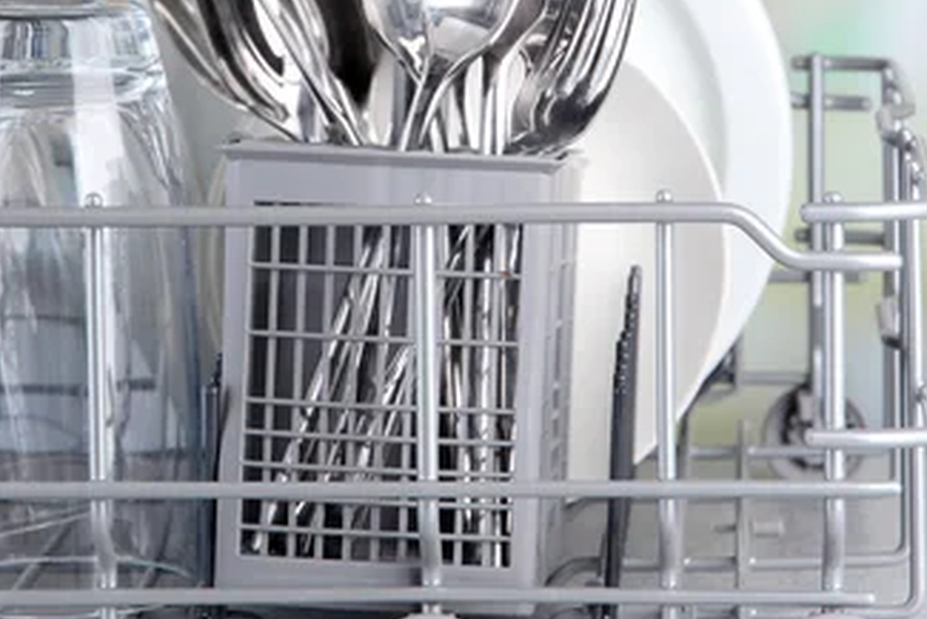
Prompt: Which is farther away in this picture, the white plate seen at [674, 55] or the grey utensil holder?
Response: the white plate

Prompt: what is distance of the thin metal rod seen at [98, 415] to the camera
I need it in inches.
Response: approximately 33.2 in

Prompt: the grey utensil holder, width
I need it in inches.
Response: approximately 3.5 in

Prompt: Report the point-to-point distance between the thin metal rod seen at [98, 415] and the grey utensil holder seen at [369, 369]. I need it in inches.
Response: approximately 2.9 in

